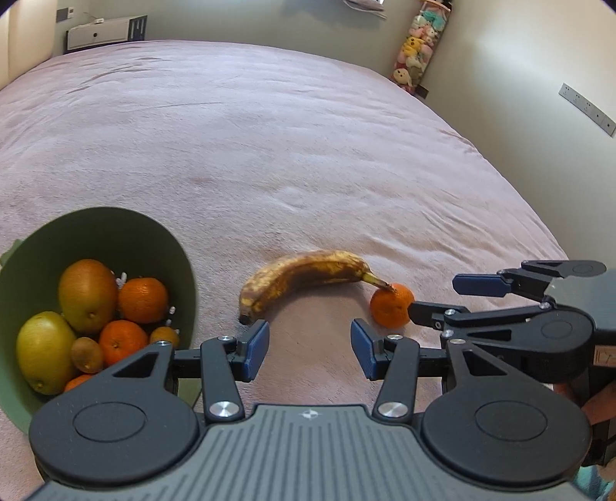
**Question:** I want to know how far pixel (451, 93) is from the camera. Report lengths in centimetres.
**Answer:** 176.4

**Question:** Judging by depth only, is pixel (417, 217) nearer to the viewer than pixel (166, 294)? Return a boolean.
**Answer:** False

**Question:** what is distance of pixel (208, 470) to the camera
Report lengths in centimetres.
**Answer:** 4.0

